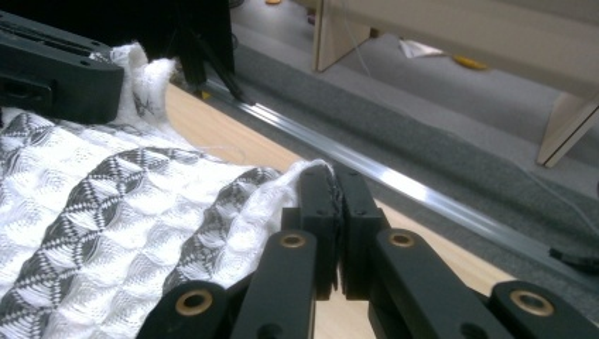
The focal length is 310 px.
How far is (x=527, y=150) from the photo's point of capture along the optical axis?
1358 millimetres

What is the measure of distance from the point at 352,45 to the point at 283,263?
1.925 meters

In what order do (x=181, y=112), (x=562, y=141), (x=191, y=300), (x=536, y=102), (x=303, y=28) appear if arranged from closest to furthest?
(x=191, y=300) → (x=181, y=112) → (x=562, y=141) → (x=536, y=102) → (x=303, y=28)

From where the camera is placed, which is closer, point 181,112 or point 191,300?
point 191,300

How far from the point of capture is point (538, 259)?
3.306 ft

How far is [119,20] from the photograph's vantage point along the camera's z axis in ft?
3.748

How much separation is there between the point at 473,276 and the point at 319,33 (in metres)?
1.469

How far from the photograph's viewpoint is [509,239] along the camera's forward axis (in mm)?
1055

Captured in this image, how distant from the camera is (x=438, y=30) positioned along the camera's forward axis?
4.079 feet

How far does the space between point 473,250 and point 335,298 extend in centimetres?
94.6

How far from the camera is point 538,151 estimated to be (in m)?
1.355

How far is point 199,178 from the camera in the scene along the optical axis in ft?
0.416

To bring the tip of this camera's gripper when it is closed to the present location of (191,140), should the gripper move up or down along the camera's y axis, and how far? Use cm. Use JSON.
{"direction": "up", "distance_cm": 4.8}

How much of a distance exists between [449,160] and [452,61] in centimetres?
87.0

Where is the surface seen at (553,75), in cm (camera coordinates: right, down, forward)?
(92.1, -34.0, 110.6)

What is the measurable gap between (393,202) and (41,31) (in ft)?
3.904

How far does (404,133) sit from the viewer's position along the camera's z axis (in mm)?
1406

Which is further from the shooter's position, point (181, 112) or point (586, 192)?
point (586, 192)

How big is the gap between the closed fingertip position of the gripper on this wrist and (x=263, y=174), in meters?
0.030

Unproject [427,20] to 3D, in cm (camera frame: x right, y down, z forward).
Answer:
(52.3, -60.7, 124.5)

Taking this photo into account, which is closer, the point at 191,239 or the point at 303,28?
the point at 191,239

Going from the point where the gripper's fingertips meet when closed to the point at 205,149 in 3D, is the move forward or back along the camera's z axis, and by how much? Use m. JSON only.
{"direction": "forward", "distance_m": 0.319}

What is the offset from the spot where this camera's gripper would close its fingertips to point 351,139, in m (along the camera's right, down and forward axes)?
(0.224, -0.142, 1.263)

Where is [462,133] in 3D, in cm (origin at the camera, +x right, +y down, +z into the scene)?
(76.0, -16.7, 142.1)

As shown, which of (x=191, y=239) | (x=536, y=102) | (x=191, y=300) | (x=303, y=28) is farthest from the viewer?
(x=303, y=28)

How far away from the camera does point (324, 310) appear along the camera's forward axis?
295 mm

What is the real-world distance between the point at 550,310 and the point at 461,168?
1.378m
